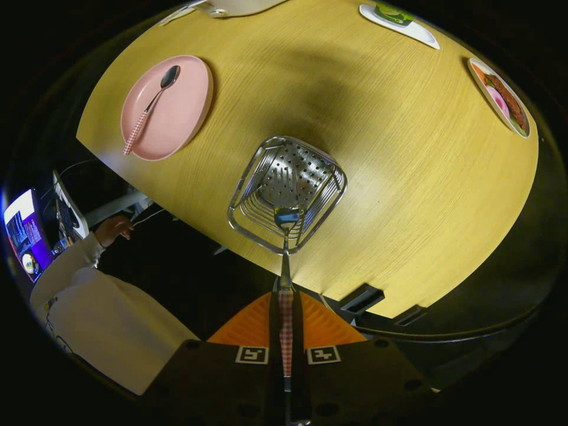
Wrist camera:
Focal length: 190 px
The spoon @ (150, 109) appears at a camera distance of 22.4 centimeters.
The scene depth at the pink plate @ (174, 115) is 22.7 centimeters.
From the lens, the spot at pixel (265, 343) is about 7.2 centimeters away.
